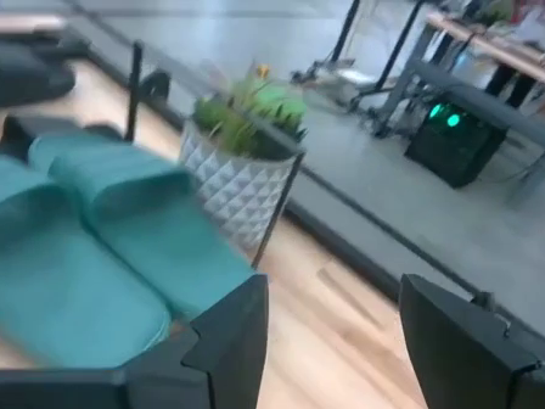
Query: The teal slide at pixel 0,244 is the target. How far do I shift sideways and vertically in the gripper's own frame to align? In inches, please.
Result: left 8.8 in, then down 2.3 in
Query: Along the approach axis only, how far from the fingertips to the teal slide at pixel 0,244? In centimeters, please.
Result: roughly 15.9 cm
